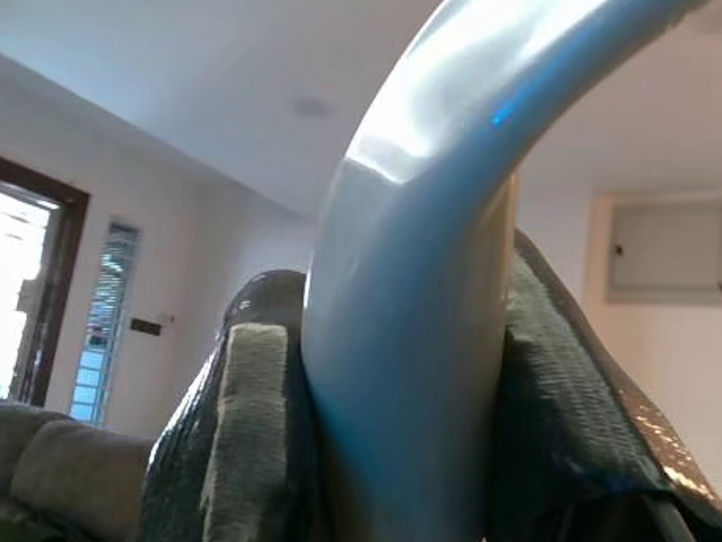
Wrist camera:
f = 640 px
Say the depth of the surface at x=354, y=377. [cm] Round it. 6 centimetres.
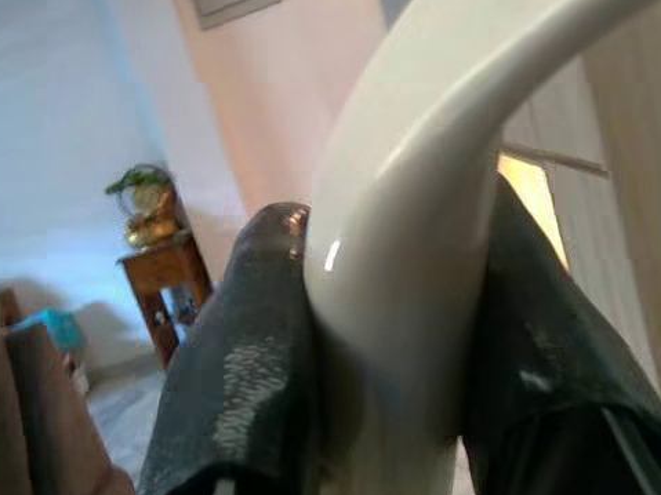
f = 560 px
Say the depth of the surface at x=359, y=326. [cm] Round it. 7 centimetres.
